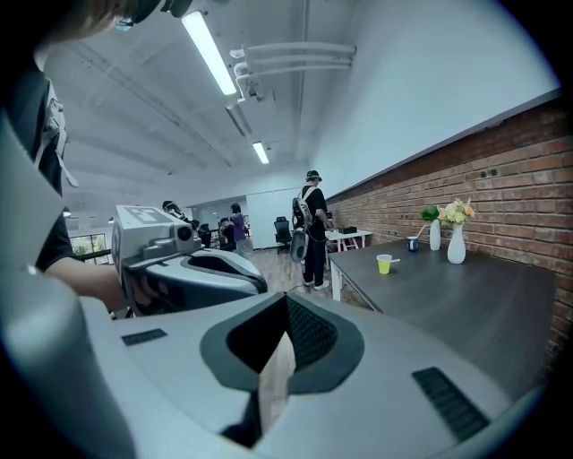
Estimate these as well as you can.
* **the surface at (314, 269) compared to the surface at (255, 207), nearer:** The surface at (314, 269)
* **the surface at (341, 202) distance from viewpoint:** 272 cm
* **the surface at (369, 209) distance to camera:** 169 cm
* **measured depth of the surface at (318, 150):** 327 cm
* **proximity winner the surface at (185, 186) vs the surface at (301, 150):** The surface at (301, 150)
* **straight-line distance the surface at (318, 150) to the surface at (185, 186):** 539 cm
